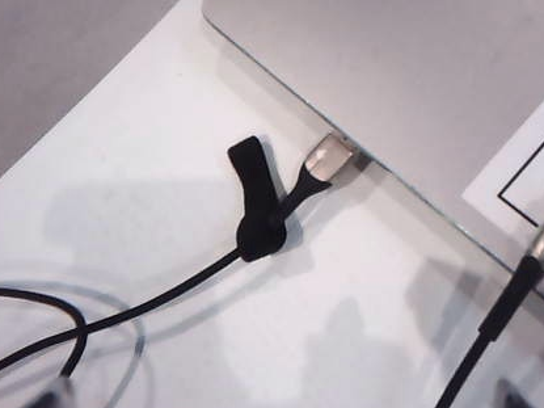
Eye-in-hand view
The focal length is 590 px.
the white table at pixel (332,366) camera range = 203 millimetres
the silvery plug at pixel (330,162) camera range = 205 millimetres
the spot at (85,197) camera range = 267 millimetres
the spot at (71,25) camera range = 1292 millimetres
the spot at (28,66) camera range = 1324 millimetres
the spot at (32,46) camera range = 1332 millimetres
